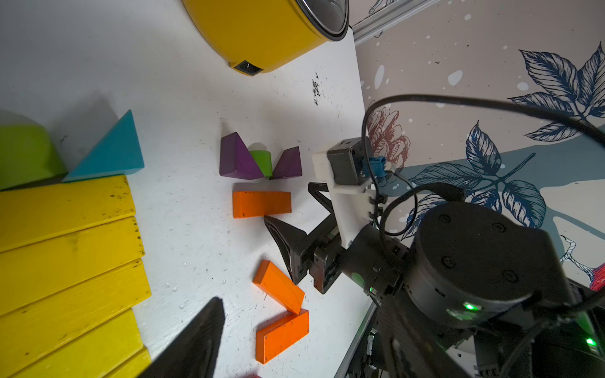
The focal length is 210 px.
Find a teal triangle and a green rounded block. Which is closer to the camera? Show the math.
Teal triangle: pixel (114, 158), depth ≈ 14.2 cm
Green rounded block: pixel (261, 156), depth ≈ 26.9 cm
Depths: 14.2 < 26.9
Closer: teal triangle
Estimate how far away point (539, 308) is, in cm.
10.8
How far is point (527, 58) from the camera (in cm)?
47.6
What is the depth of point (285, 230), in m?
0.226
